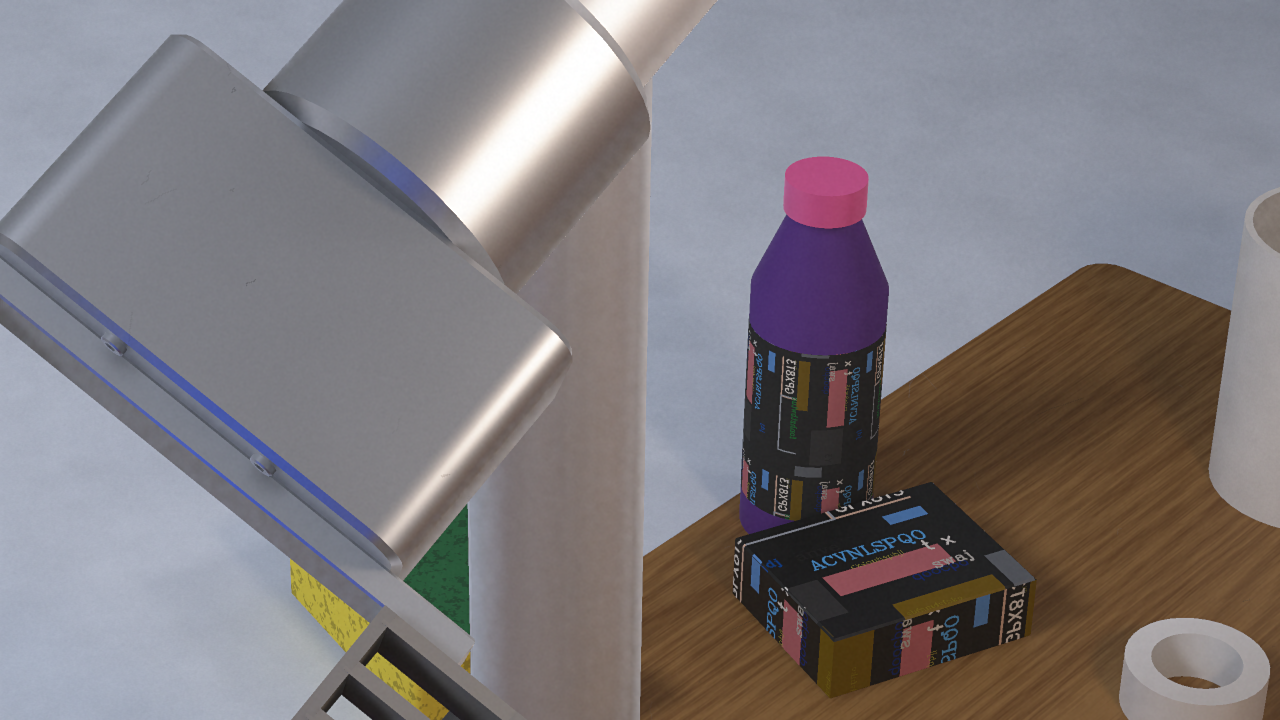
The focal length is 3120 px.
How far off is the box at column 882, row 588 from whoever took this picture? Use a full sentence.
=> The picture puts the box at column 882, row 588 at a depth of 111.0cm.
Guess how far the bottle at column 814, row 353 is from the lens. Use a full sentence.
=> The bottle at column 814, row 353 is at a depth of 112.6cm.
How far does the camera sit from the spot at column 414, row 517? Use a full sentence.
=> From the lens, the spot at column 414, row 517 is about 54.7cm away.
